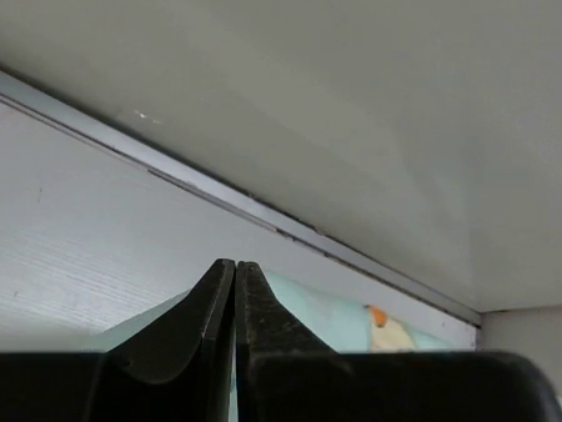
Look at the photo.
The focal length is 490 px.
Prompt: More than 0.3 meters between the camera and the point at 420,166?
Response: yes

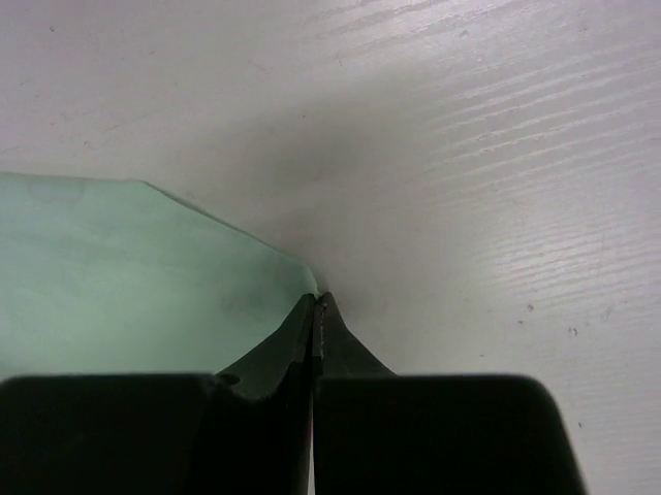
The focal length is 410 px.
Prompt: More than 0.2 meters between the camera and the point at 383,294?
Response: no

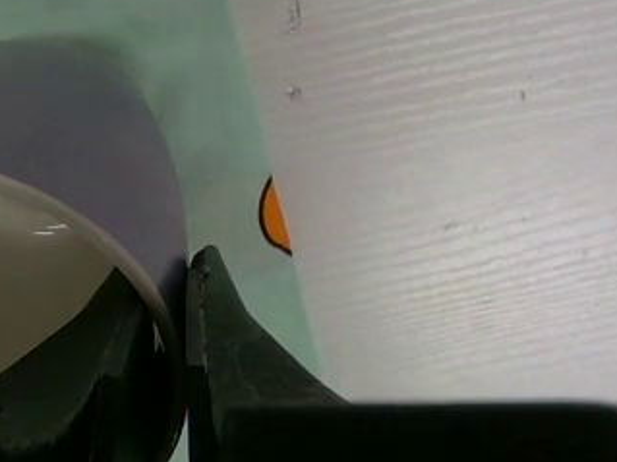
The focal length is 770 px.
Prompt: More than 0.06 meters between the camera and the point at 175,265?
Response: yes

